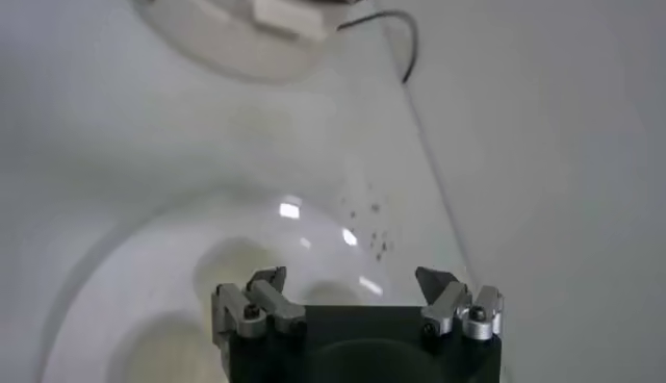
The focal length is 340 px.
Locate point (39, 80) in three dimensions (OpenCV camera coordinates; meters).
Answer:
(-0.275, -0.103, 0.312)

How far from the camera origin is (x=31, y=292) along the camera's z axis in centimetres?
25.8

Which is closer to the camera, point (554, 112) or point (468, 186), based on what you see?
point (554, 112)

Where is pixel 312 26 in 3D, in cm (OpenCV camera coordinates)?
(-3.0, -20.4, 41.7)

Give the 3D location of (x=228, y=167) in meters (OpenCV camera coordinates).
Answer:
(-0.118, -0.028, 0.369)

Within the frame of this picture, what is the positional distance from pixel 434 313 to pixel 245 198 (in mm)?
253

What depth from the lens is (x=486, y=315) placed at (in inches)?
5.85

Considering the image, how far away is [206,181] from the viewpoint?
342mm

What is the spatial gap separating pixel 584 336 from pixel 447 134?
33.4 cm

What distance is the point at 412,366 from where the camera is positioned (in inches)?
4.90

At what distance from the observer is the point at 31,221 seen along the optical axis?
27.3 cm

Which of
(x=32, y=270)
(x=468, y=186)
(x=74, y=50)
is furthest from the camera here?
(x=468, y=186)

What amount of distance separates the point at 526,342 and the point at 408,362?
403mm

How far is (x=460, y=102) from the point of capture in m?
0.56

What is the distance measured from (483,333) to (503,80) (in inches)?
17.69

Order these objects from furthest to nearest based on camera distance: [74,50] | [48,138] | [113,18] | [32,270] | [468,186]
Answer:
[468,186] → [113,18] → [74,50] → [48,138] → [32,270]

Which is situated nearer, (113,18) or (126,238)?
(126,238)

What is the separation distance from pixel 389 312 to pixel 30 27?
16.44 inches

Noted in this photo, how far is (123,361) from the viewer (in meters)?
0.26

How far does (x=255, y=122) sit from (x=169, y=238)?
0.558ft

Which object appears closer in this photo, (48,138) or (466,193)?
(48,138)

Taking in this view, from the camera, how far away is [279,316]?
0.473 ft

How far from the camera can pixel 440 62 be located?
596 millimetres
